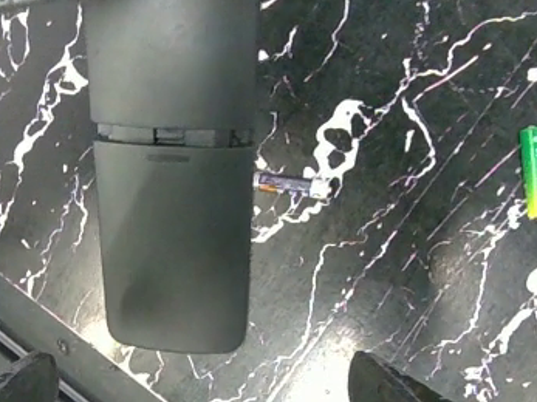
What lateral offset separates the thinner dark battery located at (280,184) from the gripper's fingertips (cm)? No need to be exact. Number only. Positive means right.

4

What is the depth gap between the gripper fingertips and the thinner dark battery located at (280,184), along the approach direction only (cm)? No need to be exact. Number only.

17

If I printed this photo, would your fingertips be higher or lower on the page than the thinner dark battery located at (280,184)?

lower

